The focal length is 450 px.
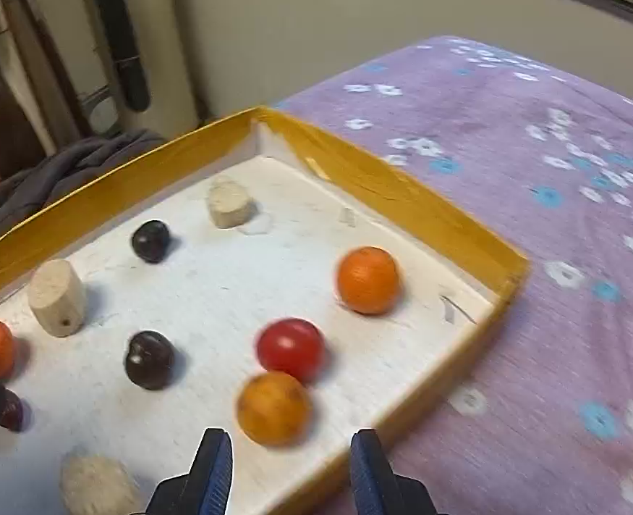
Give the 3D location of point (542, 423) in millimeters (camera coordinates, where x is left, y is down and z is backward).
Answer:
(-110, 75, -182)

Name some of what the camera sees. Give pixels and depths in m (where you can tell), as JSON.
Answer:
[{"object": "floral tablecloth", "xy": [616, 350], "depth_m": 0.205}, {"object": "date", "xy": [12, 410]}, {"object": "dark plum", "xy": [150, 359], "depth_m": 0.195}]

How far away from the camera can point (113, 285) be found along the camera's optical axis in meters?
0.251

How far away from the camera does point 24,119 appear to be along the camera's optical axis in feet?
2.407

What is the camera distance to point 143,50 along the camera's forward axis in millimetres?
1573

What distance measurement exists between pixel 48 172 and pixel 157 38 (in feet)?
3.804

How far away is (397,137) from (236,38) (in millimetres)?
1589

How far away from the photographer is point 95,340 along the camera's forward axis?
22.2 cm

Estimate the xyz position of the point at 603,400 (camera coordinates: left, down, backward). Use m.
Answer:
(-0.149, 0.066, -0.185)

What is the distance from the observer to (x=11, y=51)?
1324 mm

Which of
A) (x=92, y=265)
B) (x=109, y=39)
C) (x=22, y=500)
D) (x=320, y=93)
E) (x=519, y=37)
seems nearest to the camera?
(x=22, y=500)

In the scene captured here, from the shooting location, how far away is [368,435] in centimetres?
10.8

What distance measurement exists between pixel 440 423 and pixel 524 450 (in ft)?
0.141

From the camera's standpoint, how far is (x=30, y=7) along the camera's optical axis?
671mm

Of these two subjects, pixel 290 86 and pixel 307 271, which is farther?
pixel 290 86

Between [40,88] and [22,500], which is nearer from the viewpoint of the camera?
[22,500]

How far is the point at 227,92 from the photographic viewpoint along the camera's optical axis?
1.923 meters

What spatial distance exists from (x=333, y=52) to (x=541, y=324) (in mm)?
1457
